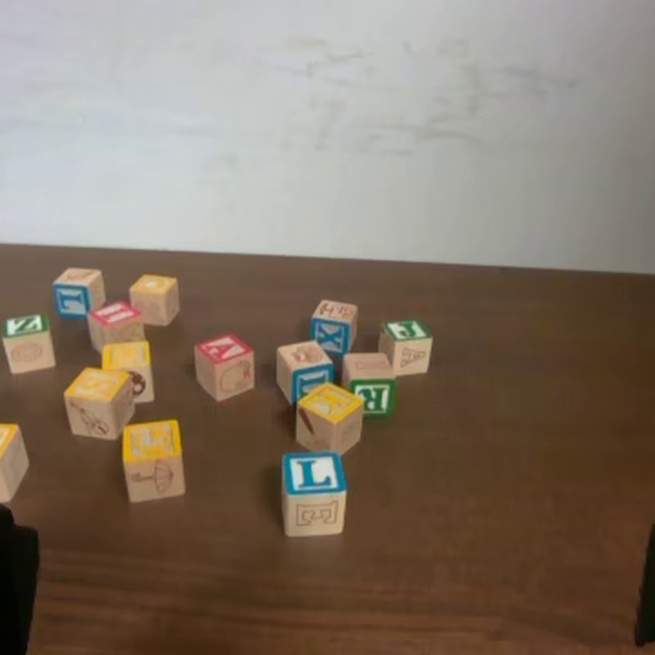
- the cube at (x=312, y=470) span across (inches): 1.3
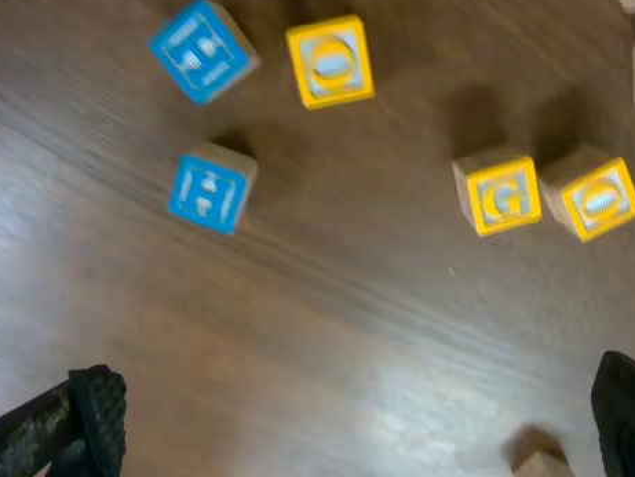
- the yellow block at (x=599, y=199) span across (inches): 1.2
